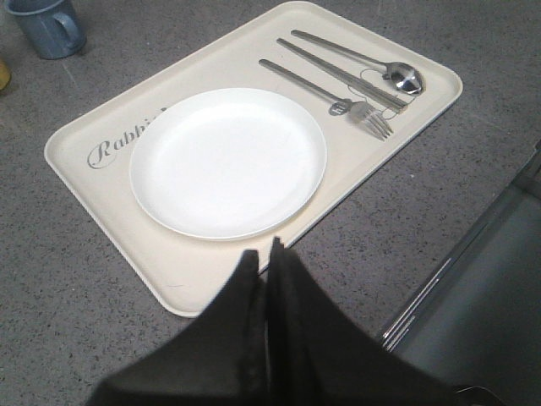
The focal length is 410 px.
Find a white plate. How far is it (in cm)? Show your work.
Pixel: (230, 162)
Opposite edges: (130, 163), (325, 163)
Apparent span = 325 − 130 = 195 px
True span ≈ 18.2 cm
Depth = focal length × true span / apparent span = 410 × 18.2 / 195 = 38.3 cm
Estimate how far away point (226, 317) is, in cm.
8.0
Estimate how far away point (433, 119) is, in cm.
41.5
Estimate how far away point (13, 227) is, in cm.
37.8
